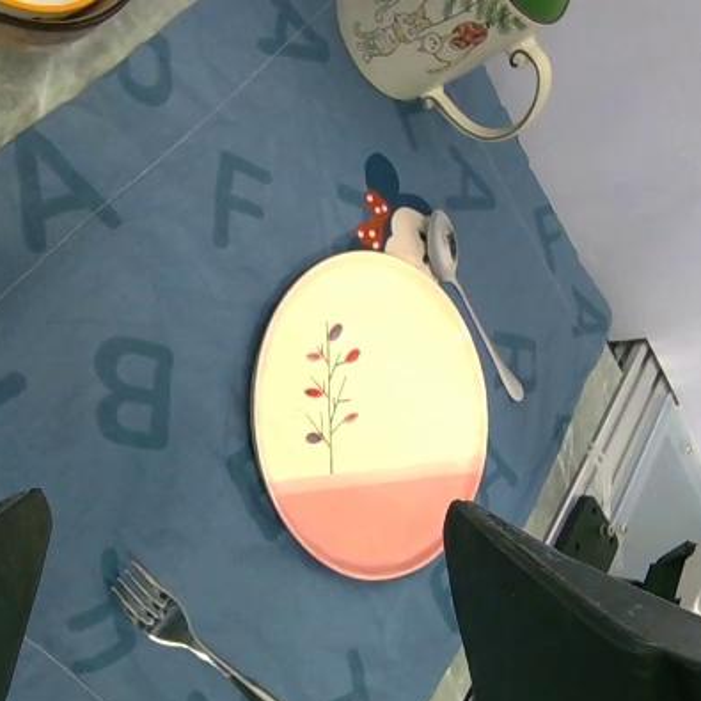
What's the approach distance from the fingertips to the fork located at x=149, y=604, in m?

0.075

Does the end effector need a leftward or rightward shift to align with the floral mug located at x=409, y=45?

right

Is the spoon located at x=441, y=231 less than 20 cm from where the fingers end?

no

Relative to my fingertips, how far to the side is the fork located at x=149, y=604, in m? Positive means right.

-0.057

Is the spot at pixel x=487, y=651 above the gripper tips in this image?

no

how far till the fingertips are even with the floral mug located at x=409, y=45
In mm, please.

386

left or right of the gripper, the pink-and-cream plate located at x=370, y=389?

right

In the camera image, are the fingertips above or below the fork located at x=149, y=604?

above

